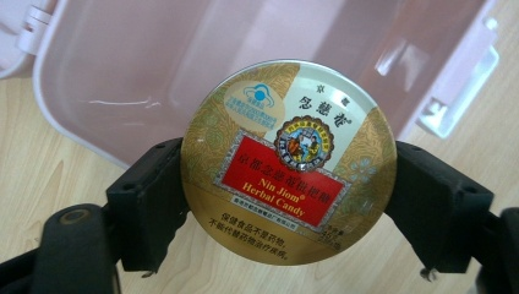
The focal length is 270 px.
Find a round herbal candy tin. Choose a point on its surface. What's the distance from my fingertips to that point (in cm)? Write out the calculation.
Where the fingertips would meet: pixel (282, 164), depth ≈ 11.4 cm
Round herbal candy tin: pixel (289, 150), depth ≈ 8.2 cm
Ahead = object depth - fingertip depth = 8.2 - 11.4 = -3.2 cm
Right of the fingertips ≈ 0.0 cm
Down from the fingertips ≈ -0.7 cm
Total distance = √(ahead² + right² + down²) = √((-3.2)² + 0.0² + (-0.7)²) = 3.3 cm
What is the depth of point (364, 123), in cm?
8.0
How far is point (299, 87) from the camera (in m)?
0.077
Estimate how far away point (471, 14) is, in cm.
10.5
